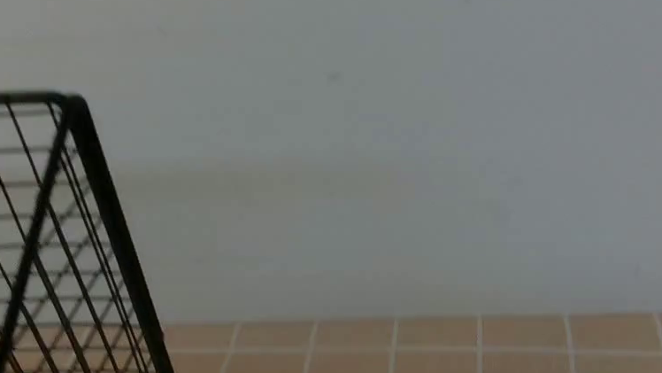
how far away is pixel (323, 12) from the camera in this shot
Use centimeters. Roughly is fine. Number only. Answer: 38
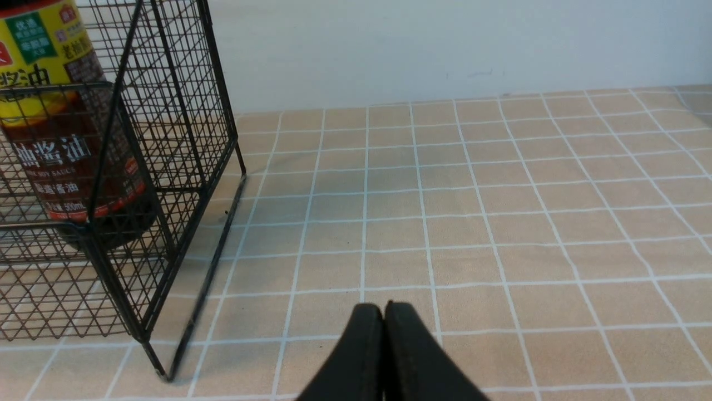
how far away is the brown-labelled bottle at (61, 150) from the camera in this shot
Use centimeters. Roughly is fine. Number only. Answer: 32
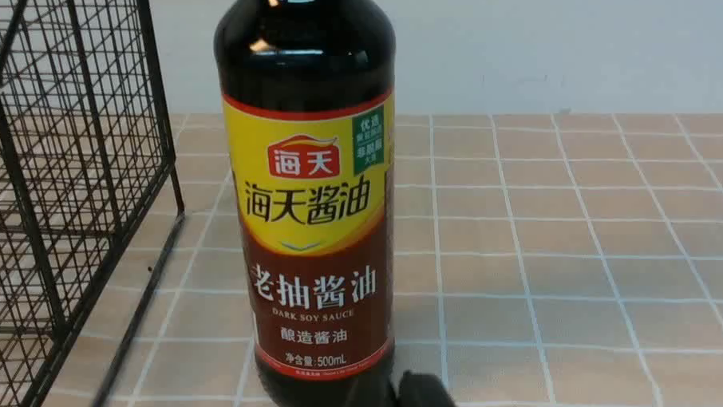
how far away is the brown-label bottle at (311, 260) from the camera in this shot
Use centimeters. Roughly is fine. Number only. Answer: 28
